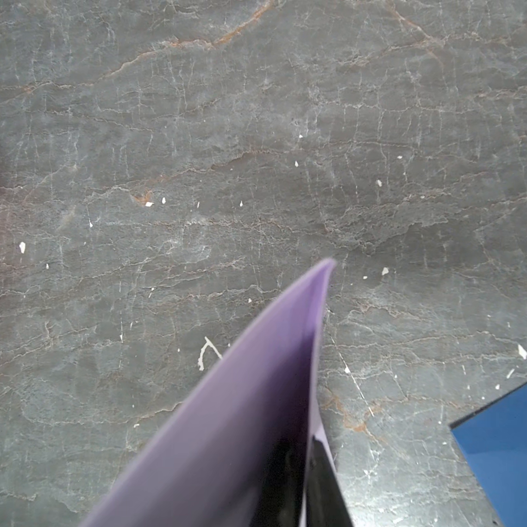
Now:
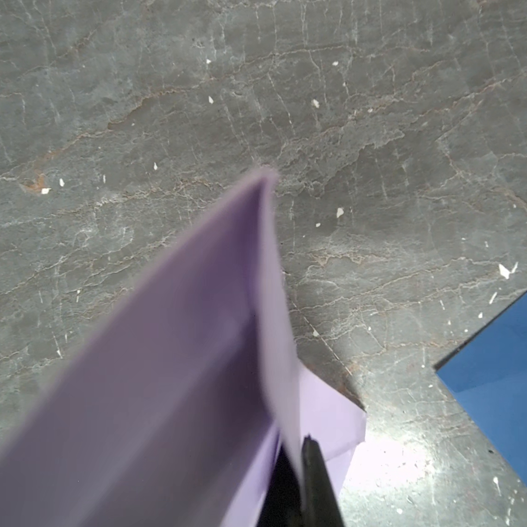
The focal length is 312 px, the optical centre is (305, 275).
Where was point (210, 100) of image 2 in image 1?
[296, 164]
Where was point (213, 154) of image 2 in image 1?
[290, 204]
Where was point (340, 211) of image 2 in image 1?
[385, 270]
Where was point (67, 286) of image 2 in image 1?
[144, 283]
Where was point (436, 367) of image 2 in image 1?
[451, 426]
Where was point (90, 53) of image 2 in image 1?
[212, 112]
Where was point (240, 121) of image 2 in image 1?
[316, 184]
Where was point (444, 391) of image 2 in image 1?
[456, 451]
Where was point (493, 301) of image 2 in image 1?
[510, 376]
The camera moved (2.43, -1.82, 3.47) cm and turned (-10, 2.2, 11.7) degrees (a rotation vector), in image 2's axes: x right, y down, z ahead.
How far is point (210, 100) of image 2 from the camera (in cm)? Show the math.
Match in image 1: (296, 164)
Lens distortion: small, but non-square pixels can throw off triangulation
Estimated depth ≈ 21.0 cm
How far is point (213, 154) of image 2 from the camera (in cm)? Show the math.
Match in image 1: (290, 204)
Lens distortion: small, but non-square pixels can throw off triangulation
Estimated depth ≈ 21.1 cm
